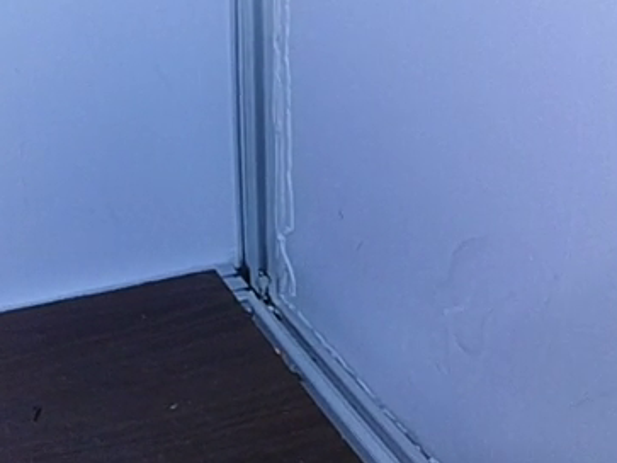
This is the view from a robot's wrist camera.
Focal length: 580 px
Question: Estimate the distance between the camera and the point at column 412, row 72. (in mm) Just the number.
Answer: 325

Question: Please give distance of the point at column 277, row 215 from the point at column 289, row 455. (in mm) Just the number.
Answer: 233

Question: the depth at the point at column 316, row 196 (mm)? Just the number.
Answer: 445

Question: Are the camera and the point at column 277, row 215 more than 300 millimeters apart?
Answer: yes

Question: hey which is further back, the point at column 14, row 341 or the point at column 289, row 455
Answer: point at column 14, row 341

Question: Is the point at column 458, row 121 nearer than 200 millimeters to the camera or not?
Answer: no

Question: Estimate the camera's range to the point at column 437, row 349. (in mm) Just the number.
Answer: 342

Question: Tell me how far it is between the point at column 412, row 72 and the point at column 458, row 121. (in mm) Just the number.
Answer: 46

